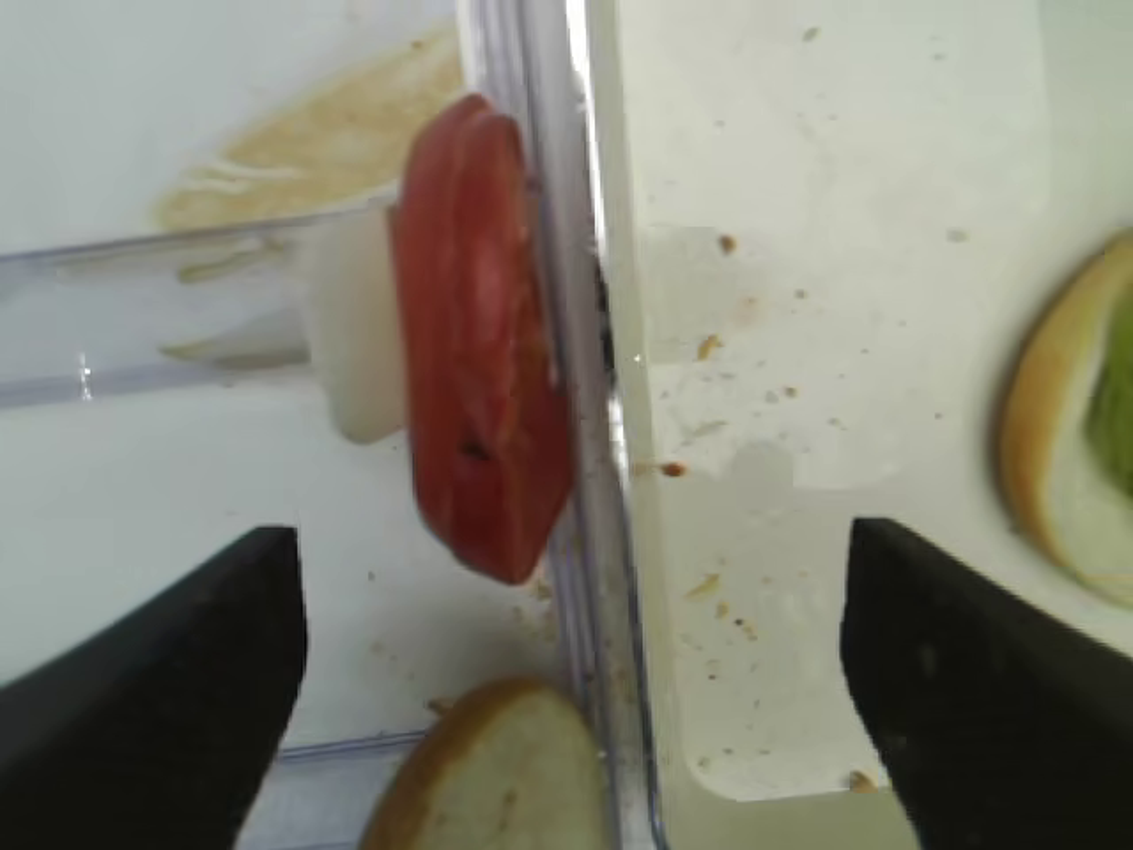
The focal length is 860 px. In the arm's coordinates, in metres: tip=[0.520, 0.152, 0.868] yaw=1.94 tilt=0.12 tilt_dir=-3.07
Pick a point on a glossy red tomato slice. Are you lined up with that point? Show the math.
Glossy red tomato slice: pixel (478, 417)
Spot straight below the gripper: (561, 457)
Gap right in the image ≈ -0.015 m
Gap up in the image ≈ 0.016 m
Image right, in the arm's axes = (cos(yaw), sin(yaw)) = (cos(1.94), sin(1.94)) = (-0.361, 0.933)
Image up, in the arm's axes = (-sin(yaw), cos(yaw)) = (-0.933, -0.361)
Move = gap right · image right + gap up · image up = -0.015 · (-0.361, 0.933) + 0.016 · (-0.933, -0.361) = (-0.010, -0.020) m
New position = tip + move = (0.520, 0.152) + (-0.010, -0.020) = (0.510, 0.132) m
Distance to move = √((-0.010)² + (-0.020)²) = 0.022 m
Lined up (within 0.02 m)? 0.022 ≥ 0.02, so no
